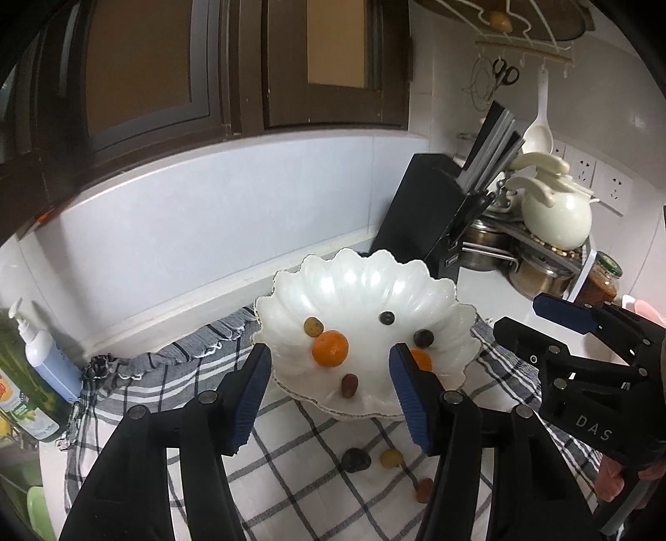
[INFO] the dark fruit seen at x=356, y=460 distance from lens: 20.4 cm
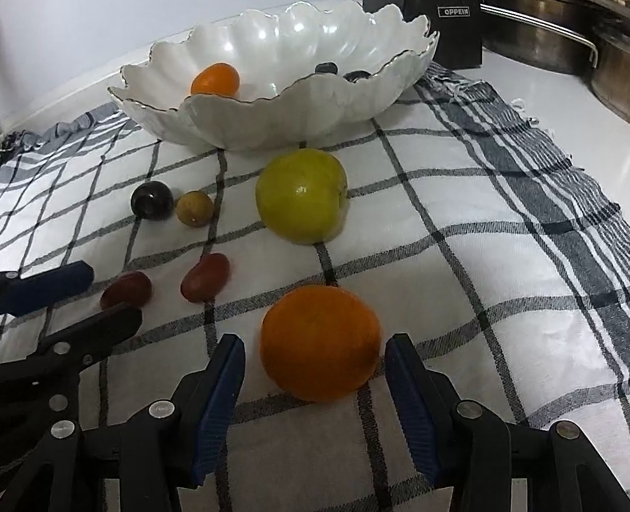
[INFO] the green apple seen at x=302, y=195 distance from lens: 16.0 cm
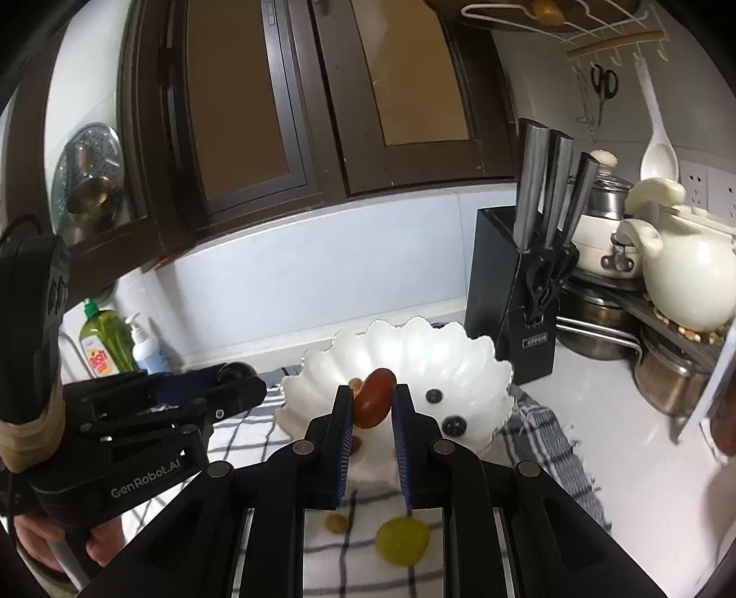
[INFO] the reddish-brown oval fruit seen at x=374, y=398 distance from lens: 11.8 cm
